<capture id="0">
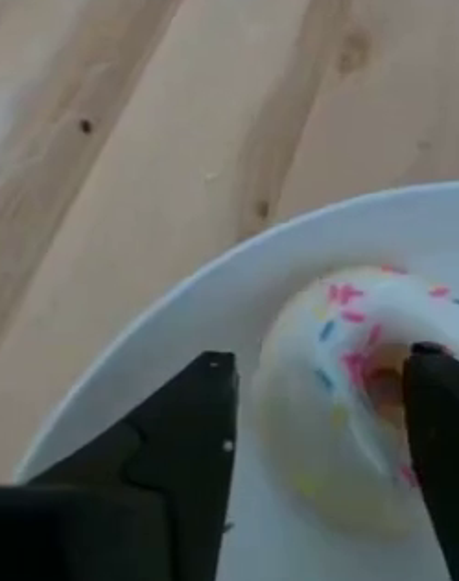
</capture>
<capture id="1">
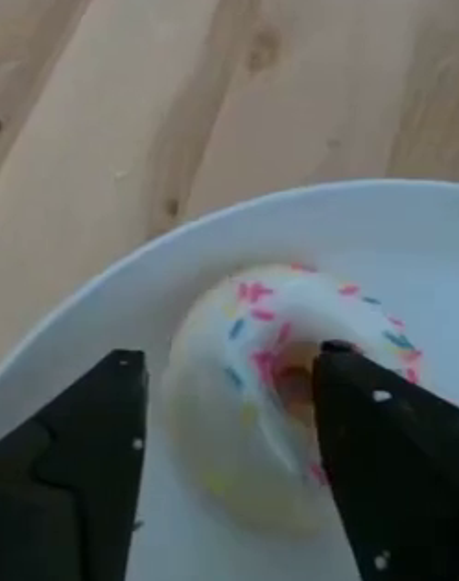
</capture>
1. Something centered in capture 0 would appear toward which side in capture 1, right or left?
Left
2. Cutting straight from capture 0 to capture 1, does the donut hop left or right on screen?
Left
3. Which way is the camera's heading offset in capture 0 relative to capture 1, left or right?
Left
